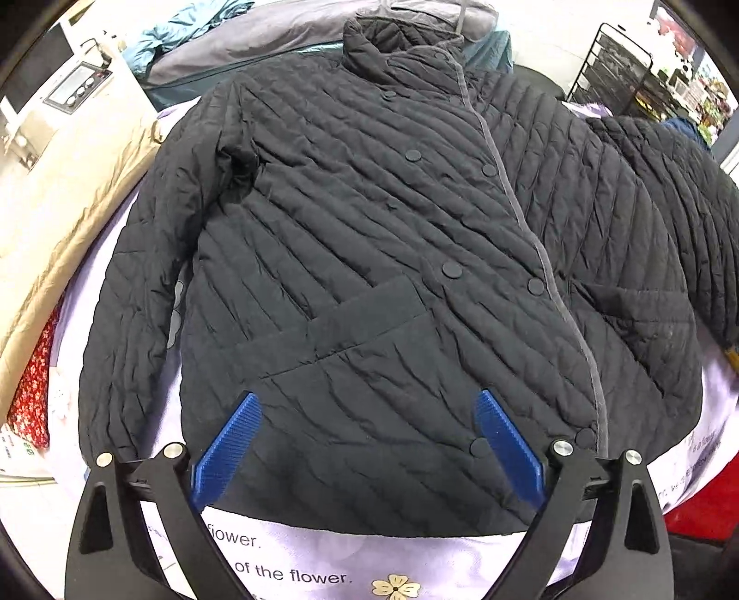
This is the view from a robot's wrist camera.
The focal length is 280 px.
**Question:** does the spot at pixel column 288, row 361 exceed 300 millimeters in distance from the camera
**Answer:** No.

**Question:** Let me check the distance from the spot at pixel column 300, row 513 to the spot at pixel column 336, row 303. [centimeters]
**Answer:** Somewhere around 14.8 centimeters.

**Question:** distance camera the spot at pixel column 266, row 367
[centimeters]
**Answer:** Maybe 17.9 centimeters.

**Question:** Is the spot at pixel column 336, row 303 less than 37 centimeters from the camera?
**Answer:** Yes.

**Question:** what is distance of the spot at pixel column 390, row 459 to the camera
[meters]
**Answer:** 0.159 meters from the camera.

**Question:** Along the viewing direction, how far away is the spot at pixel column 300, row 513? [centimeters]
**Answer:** That's 14.8 centimeters.

